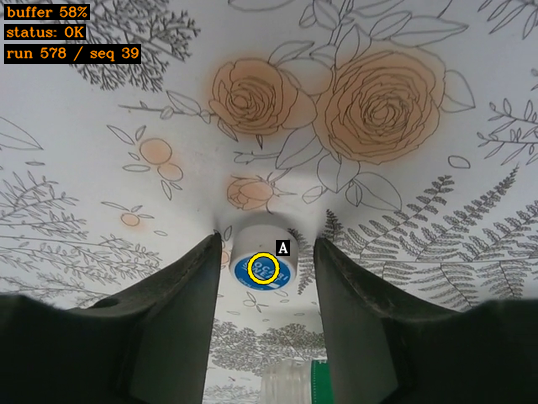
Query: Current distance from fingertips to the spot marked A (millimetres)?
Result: 13mm away.
